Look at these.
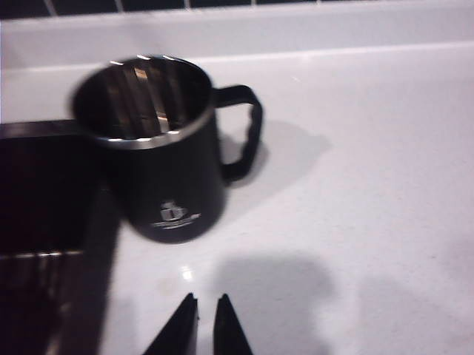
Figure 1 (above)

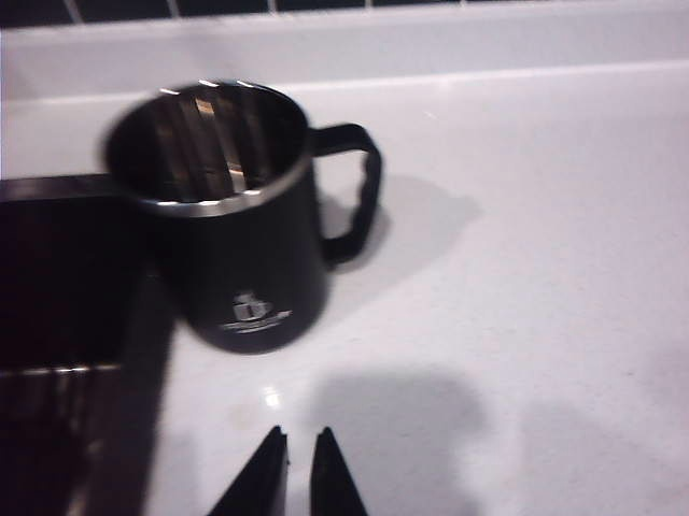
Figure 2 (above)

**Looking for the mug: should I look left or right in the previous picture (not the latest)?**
left

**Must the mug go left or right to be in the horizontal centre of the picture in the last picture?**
right

